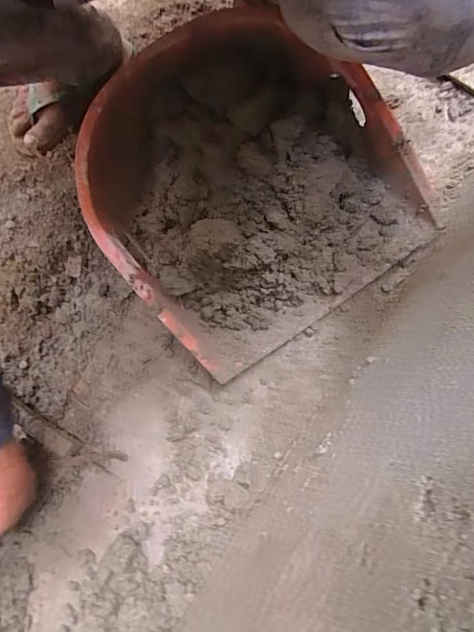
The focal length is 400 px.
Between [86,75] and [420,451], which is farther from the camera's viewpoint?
[86,75]

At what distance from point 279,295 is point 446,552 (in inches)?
15.65

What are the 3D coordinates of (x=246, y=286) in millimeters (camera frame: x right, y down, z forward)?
(13, -40, 542)

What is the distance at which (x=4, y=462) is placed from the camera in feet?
1.372

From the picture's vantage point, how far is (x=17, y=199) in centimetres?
64.9

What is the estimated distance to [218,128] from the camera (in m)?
0.519

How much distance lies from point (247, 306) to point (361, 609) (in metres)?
0.380

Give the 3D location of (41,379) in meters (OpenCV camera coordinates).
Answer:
(-0.285, 0.092, 0.582)

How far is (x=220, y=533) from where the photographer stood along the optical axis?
0.517m

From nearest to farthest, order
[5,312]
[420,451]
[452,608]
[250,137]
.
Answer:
[452,608]
[420,451]
[250,137]
[5,312]

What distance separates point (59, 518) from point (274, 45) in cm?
69.3

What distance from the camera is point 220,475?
0.545 m

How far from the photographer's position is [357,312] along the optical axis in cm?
57.6

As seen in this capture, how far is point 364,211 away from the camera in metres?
0.565

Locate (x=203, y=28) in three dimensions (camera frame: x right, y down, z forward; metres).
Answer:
(-0.045, -0.389, 0.530)

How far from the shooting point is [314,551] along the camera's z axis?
0.974ft

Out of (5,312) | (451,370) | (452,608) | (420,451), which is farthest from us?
(5,312)

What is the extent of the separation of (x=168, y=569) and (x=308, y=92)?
2.118 feet

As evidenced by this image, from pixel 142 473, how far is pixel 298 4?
585 millimetres

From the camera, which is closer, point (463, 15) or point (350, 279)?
point (463, 15)

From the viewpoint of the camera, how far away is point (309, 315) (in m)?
0.569

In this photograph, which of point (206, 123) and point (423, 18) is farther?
point (206, 123)

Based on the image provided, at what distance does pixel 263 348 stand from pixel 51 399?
307mm
